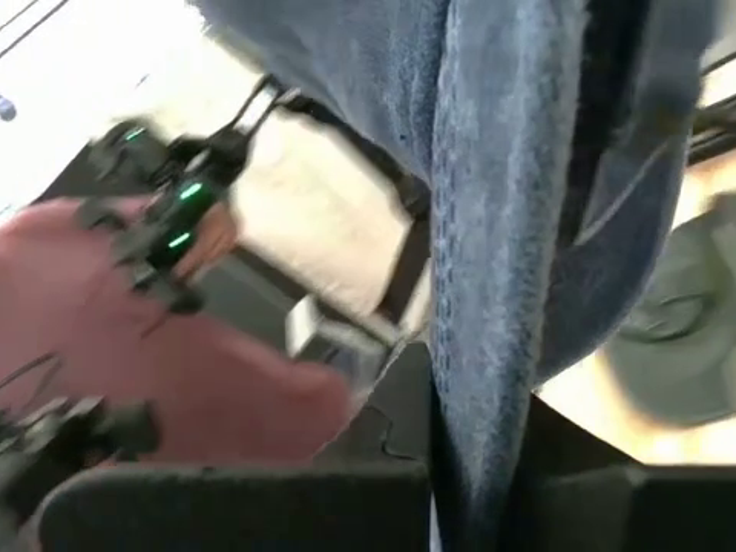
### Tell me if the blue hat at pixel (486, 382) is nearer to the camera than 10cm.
yes

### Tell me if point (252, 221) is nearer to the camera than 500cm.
yes

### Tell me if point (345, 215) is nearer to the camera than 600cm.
yes

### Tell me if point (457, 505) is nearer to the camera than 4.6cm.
no

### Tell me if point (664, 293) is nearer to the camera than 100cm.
yes

